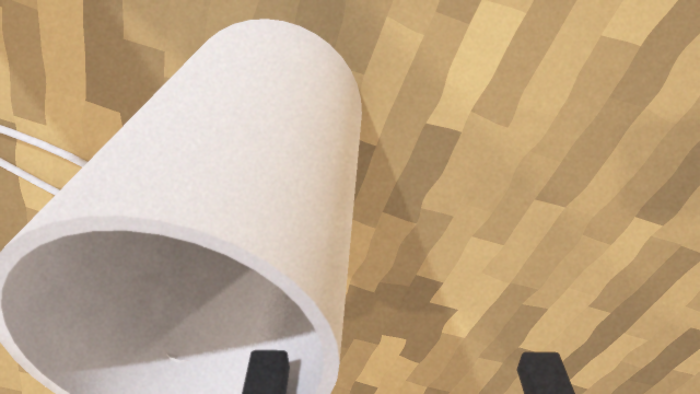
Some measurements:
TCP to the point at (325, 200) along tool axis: 16 millimeters.
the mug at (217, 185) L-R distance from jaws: 37 millimeters left.
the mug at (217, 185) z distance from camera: 84 millimeters.
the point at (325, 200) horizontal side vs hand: Left.
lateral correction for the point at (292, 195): Left.
